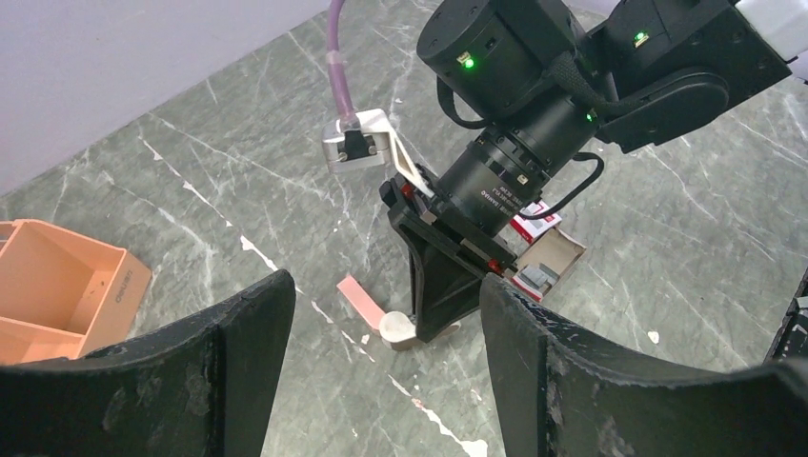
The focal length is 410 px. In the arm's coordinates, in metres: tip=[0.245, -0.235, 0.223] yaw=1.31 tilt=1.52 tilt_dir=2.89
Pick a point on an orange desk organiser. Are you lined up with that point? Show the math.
Orange desk organiser: pixel (74, 280)
Going straight down, the gripper lands at: (411, 413)
Error right in the image ≈ -0.320 m
Error up in the image ≈ 0.111 m
Image right, in the arm's axes = (cos(yaw), sin(yaw)) = (cos(1.31), sin(1.31)) = (0.258, 0.966)
Image up, in the arm's axes = (-sin(yaw), cos(yaw)) = (-0.966, 0.258)
Move = error right * image right + error up * image up = -0.320 * (0.258, 0.966) + 0.111 * (-0.966, 0.258) = (-0.190, -0.280) m
Goal = tip + move = (0.245, -0.235) + (-0.190, -0.280) = (0.055, -0.515) m
Distance to move = sqrt((-0.190)^2 + (-0.280)^2) = 0.338 m
Lined up (within 0.02 m)? 0.338 >= 0.02, so no
